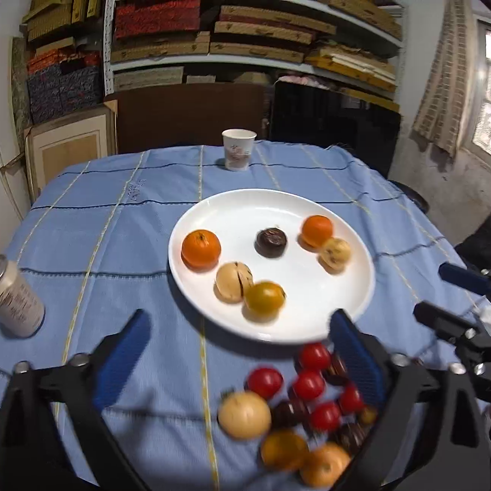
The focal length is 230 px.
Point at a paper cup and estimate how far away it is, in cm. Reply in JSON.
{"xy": [237, 140], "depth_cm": 44.6}
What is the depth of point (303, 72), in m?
1.07
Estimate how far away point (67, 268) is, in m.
0.26
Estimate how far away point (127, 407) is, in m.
0.16
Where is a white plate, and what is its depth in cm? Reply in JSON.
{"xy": [235, 215], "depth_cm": 34.9}
